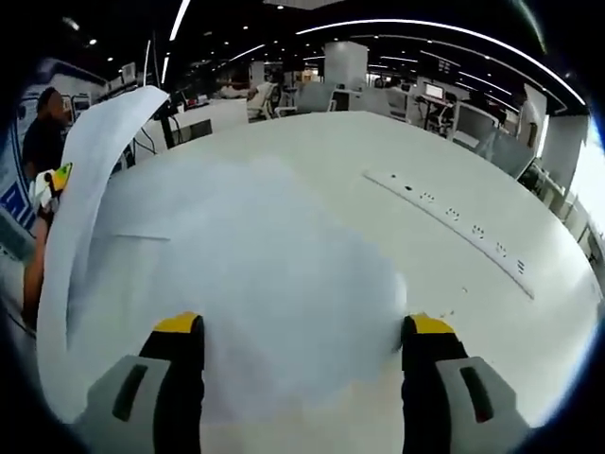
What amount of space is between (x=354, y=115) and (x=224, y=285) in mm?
775

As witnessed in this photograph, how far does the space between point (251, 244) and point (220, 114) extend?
1921 millimetres

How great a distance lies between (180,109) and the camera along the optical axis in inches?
53.19

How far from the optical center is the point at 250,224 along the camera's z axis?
0.623 ft

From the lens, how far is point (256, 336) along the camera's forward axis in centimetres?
11.0

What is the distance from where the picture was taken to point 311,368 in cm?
9.5

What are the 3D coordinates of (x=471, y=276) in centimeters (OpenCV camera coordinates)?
(15.8, 4.4, 13.4)

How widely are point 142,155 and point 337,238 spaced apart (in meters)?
1.795

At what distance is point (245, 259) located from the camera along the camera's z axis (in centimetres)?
15.7

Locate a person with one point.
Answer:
(43, 132)

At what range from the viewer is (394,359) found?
0.094 meters

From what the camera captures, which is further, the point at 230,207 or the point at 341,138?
the point at 341,138

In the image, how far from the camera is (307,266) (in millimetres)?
153

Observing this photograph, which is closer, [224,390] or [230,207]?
[224,390]

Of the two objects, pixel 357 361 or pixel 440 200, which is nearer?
pixel 357 361

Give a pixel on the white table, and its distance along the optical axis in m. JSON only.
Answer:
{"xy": [397, 151], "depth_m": 0.362}

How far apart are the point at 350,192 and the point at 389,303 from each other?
14.5 centimetres

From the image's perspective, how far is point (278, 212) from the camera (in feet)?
0.667

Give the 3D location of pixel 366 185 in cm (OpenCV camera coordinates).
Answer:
(8.2, -5.7, 24.6)
